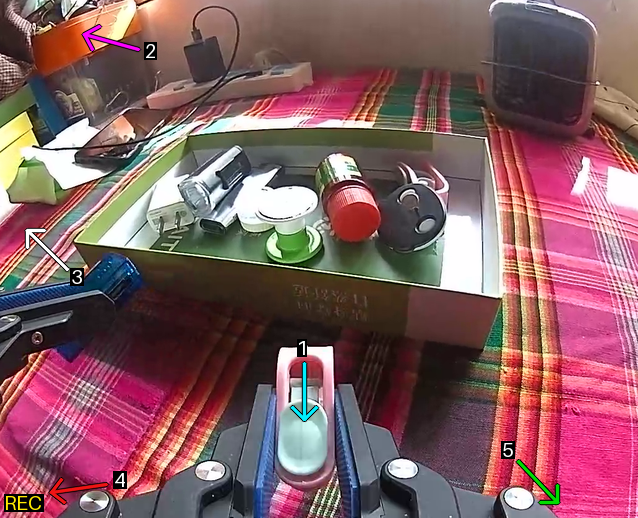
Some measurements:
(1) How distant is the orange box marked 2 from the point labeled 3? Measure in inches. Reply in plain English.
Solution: The distance of the point labeled 3 from the orange box marked 2 is about 15.4 inches.
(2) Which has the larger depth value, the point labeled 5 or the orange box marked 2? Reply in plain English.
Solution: Between the point labeled 5 and the orange box marked 2, the object deeper in the scene is the orange box marked 2.
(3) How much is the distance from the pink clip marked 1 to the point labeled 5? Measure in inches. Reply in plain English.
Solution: The pink clip marked 1 and the point labeled 5 are 4.2 inches apart.
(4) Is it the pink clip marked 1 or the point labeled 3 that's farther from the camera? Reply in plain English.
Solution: Out of the pink clip marked 1 and the point labeled 3, the one further from the camera is the point labeled 3.
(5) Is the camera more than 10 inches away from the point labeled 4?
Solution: nope
